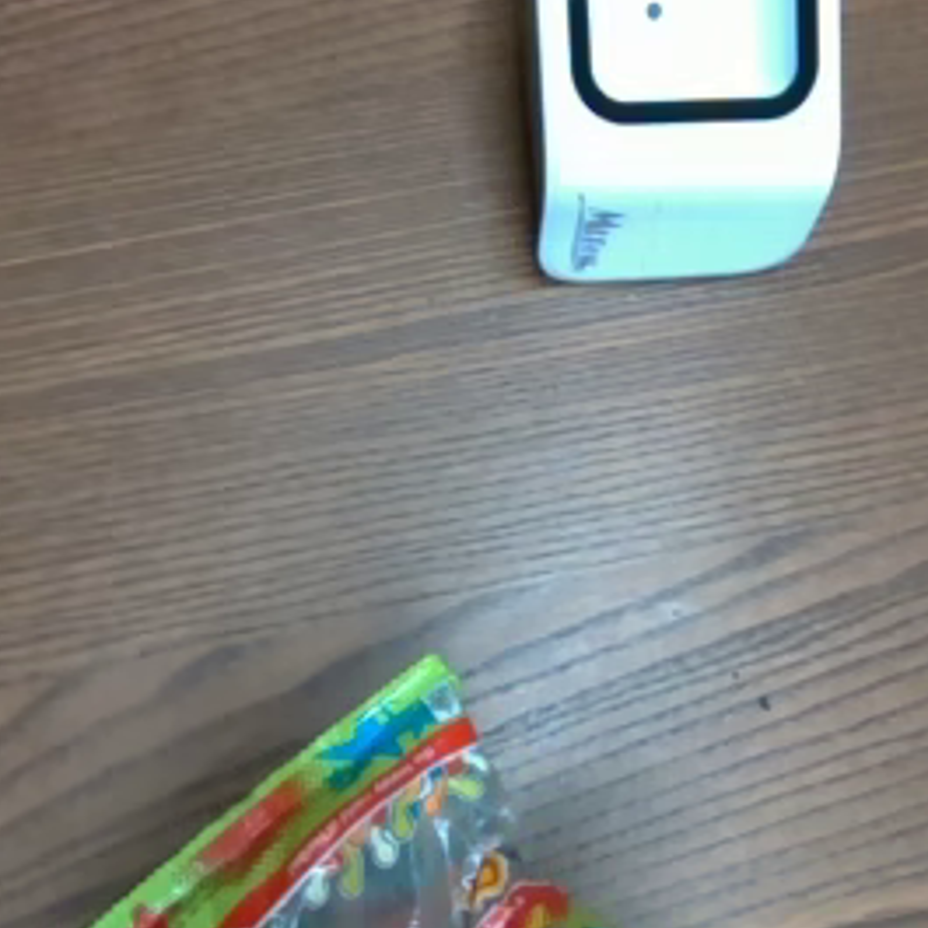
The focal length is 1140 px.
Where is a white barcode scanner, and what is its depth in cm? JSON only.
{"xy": [688, 47], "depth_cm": 32.3}
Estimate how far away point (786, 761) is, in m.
0.368
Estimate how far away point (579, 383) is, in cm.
37.7
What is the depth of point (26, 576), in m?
0.348
